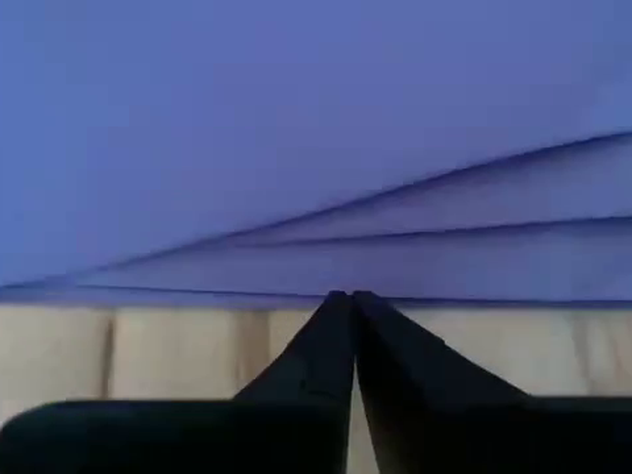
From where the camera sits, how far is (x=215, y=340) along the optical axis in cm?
10.7

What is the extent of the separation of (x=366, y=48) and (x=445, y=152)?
0.04 meters

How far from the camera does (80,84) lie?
0.421 feet

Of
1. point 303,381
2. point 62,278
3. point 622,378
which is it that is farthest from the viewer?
point 62,278

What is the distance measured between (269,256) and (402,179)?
4.0 cm

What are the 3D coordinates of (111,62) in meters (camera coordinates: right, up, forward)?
(-0.062, 0.053, 0.128)

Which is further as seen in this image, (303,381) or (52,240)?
(52,240)

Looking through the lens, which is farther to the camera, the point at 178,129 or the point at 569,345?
the point at 178,129

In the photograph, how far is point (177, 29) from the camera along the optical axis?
0.13 meters

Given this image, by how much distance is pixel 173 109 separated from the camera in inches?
4.97

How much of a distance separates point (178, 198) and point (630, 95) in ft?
0.40

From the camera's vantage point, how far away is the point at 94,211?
0.393 ft

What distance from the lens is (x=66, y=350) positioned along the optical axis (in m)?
0.11

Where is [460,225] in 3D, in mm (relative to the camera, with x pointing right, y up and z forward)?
(36, 3, 106)

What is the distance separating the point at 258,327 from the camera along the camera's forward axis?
107 mm

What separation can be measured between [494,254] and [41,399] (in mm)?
119

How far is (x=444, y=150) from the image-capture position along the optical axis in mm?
113

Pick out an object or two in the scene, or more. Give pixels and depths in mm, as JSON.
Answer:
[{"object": "purple paper", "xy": [291, 132], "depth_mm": 122}]
